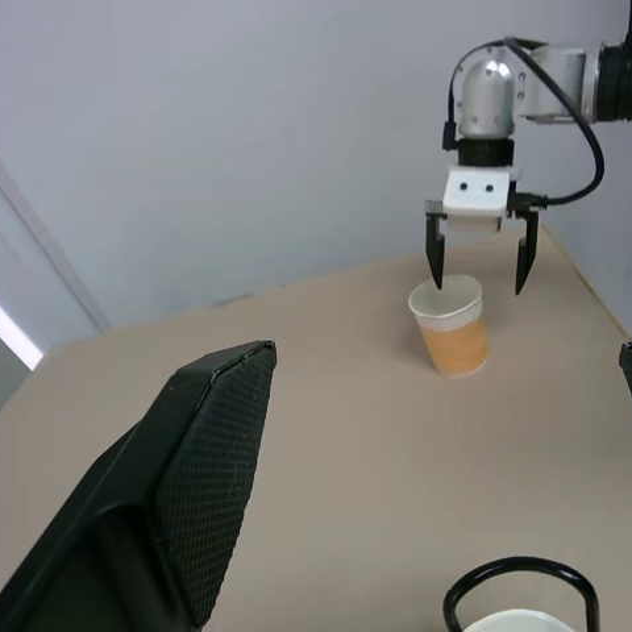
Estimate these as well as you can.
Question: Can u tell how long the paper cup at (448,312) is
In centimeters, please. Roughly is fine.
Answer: 9 cm.

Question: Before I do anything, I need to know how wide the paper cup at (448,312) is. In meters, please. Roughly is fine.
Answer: 0.06 m.

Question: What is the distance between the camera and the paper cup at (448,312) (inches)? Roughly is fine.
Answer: 20 in.

